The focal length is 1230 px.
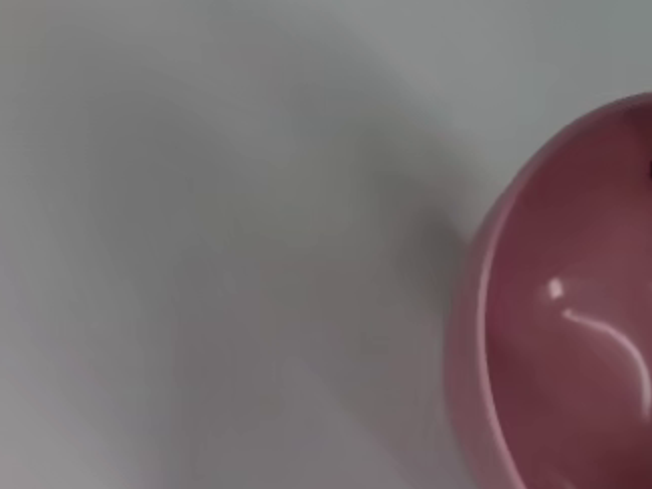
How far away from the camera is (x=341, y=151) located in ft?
1.405

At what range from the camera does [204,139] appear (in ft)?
1.359

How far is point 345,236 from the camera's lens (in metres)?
0.425

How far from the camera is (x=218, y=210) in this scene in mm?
412

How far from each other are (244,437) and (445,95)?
0.467 feet

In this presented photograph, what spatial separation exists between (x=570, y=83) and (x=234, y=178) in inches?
5.35

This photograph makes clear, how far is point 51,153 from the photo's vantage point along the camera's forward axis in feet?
1.312

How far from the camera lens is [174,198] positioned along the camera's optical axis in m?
0.408

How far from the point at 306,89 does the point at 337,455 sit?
125 mm

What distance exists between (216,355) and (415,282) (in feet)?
0.248

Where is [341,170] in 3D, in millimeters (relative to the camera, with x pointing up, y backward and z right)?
(26, -428, 5)

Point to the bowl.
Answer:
(622,443)

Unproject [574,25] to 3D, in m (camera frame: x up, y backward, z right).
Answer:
(0.082, -0.464, 0.093)

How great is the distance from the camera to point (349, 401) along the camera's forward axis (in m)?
0.416

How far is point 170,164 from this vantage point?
410 mm
